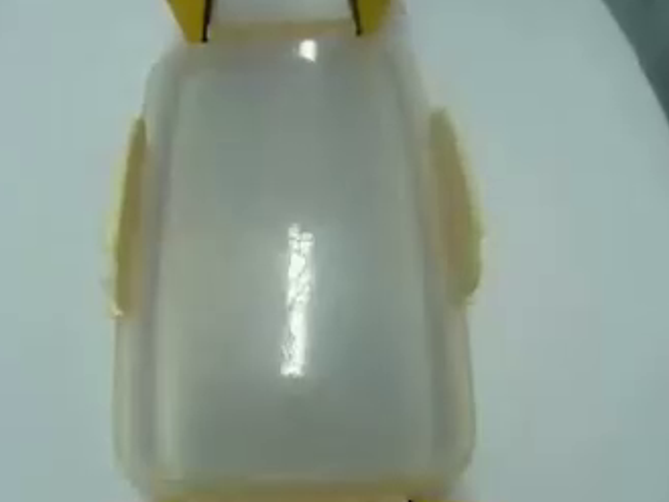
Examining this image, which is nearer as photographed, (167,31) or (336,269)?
(336,269)

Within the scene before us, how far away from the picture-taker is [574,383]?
0.135m

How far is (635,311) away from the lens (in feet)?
0.485

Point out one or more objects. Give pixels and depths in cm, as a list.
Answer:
- long yellow side latch (125, 214): 14.0 cm

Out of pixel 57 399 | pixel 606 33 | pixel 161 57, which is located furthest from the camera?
pixel 606 33

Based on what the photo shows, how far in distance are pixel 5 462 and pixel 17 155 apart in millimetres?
130

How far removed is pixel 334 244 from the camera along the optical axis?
0.144m

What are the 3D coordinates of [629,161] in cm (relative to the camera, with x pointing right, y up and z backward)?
(14.7, 4.9, -17.6)

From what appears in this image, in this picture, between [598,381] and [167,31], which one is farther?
[167,31]

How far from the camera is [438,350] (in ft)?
0.439

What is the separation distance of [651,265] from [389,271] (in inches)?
4.99

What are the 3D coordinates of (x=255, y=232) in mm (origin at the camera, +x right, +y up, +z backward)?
(-26, 6, -143)

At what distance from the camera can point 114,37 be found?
0.179 metres

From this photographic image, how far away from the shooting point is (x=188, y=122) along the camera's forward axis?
158 mm

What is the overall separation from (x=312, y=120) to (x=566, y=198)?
108mm

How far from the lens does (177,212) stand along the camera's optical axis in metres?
0.144

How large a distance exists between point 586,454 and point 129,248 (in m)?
0.181

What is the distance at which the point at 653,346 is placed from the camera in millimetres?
143
